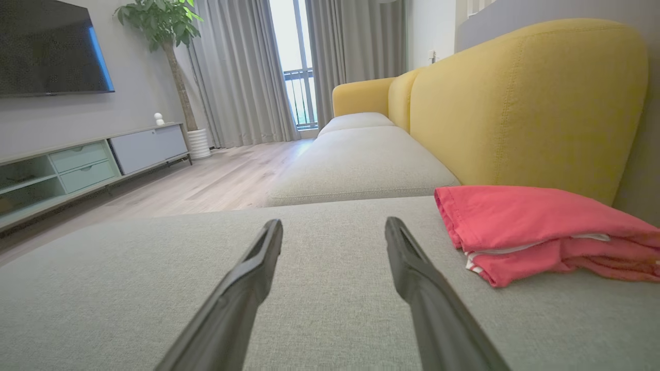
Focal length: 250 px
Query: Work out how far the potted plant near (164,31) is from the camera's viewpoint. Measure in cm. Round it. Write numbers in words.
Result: two hundred sixty-seven centimetres
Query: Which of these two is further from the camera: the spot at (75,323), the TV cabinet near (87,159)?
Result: the TV cabinet near (87,159)
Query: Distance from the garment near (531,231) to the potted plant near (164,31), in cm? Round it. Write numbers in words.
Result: three hundred sixty-eight centimetres
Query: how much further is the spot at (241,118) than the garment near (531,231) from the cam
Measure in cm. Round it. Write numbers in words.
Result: three hundred fifty-three centimetres
